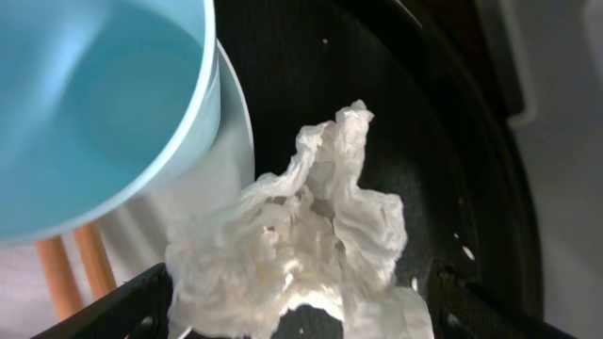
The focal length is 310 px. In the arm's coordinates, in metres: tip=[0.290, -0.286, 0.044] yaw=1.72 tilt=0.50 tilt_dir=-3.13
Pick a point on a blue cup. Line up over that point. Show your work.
Blue cup: at (109, 79)
Where the gripper would land: (296, 265)
Gap right in the image ≈ -0.083 m
Gap up in the image ≈ 0.074 m
Image right, in the arm's axes = (cos(yaw), sin(yaw)) = (cos(1.72), sin(1.72)) = (-0.149, 0.989)
Image up, in the arm's axes = (-sin(yaw), cos(yaw)) = (-0.989, -0.149)
Move = gap right · image right + gap up · image up = -0.083 · (-0.149, 0.989) + 0.074 · (-0.989, -0.149) = (-0.061, -0.093) m
Target = tip + move = (0.290, -0.286) + (-0.061, -0.093) = (0.229, -0.379) m
Distance to move = √((-0.061)² + (-0.093)²) = 0.111 m
Lined up before moving (within 0.02 m)? 0.111 ≥ 0.02, so no
